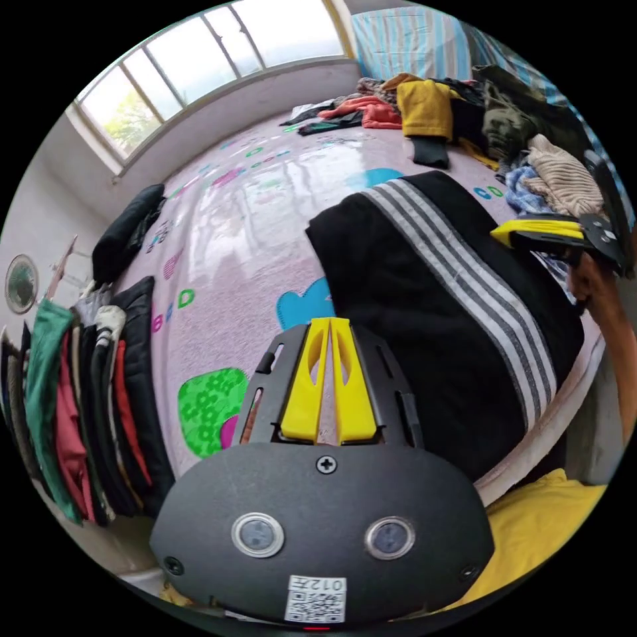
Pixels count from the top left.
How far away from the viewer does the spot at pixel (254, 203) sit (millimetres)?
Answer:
326mm.
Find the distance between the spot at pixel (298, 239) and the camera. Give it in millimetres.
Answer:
256mm.
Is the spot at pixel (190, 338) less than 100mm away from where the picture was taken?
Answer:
Nope.
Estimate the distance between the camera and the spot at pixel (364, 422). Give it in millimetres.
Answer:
65mm.
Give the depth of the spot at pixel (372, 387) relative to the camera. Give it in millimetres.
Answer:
77mm.
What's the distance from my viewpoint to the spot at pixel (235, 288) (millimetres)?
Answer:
250mm.
